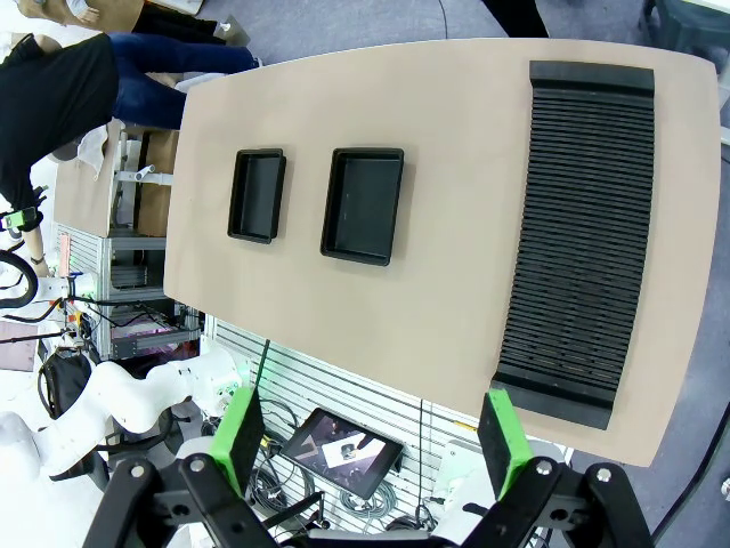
> So which is further, the point at x=688, y=276 or the point at x=246, y=35?
the point at x=246, y=35
> Length of the straight line joining the point at x=246, y=35 and the point at x=351, y=119? A rough figure will do.
~199 cm
> Need depth of the point at x=638, y=482 from the camera. A rough figure will do.
~114 cm
> whats closer to the camera the point at x=217, y=362 or the point at x=208, y=29
the point at x=217, y=362
> is the point at x=351, y=119 closer than 30 cm to the camera
True or false?
false
> What's the distance to the point at x=338, y=386 from the camera position? A rough figure will do.
~92 cm
